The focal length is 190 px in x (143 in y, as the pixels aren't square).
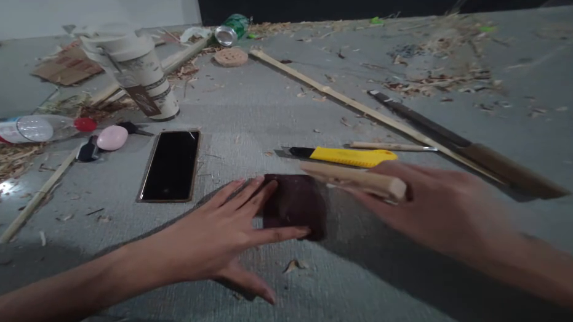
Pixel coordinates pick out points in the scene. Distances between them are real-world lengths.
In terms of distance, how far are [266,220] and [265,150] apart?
14.4 centimetres

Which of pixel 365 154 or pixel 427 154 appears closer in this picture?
pixel 365 154

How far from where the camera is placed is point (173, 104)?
0.32 m

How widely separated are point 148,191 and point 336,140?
1.062ft

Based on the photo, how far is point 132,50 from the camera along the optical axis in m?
0.19

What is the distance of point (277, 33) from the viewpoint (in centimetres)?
56.8

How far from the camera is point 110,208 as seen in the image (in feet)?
0.76

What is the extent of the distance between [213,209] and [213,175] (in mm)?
82

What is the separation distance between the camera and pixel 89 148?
10.21 inches

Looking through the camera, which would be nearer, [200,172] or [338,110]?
[200,172]

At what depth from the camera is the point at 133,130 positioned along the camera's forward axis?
307 millimetres

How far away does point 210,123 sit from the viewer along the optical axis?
34.5cm

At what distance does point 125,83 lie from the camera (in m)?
0.21

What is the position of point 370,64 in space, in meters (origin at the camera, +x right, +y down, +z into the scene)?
(0.189, -0.300, 0.511)

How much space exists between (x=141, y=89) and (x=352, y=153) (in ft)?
1.11

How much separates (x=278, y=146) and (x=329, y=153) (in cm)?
7.9

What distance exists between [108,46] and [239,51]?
1.231 feet

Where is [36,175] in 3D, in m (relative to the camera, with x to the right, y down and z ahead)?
(-0.414, 0.034, 0.230)

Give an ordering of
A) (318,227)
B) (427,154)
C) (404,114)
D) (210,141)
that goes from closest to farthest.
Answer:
1. (318,227)
2. (210,141)
3. (427,154)
4. (404,114)

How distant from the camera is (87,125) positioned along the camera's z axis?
26.5 centimetres

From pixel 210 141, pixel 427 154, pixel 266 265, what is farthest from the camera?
pixel 427 154

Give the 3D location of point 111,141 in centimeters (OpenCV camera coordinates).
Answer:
(-30.0, -4.3, 27.0)

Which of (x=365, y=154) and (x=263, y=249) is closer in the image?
(x=263, y=249)
